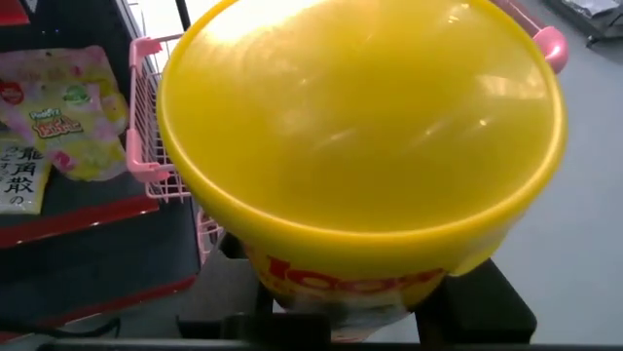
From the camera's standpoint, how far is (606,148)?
5.492ft

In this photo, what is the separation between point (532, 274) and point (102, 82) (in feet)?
5.085

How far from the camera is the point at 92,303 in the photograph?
896 mm

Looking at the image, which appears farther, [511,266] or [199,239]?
[511,266]

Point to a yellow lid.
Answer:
(360, 127)

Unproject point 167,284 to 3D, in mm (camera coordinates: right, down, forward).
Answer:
(-418, 325, 940)

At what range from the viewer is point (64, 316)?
0.876 m

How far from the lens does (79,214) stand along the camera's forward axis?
0.624 m

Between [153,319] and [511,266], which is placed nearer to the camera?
[153,319]

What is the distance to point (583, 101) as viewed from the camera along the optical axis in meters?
1.853

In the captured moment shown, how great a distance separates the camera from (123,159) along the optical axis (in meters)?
0.646

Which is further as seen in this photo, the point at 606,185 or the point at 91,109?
the point at 606,185

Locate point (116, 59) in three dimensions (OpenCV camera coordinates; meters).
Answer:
(-0.374, -0.221, 0.615)

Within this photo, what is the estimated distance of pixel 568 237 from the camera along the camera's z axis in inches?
54.09

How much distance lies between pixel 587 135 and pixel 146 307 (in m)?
2.238

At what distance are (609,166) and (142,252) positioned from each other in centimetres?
214.2

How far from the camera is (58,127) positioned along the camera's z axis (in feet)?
1.826

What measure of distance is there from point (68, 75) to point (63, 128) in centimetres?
10.6
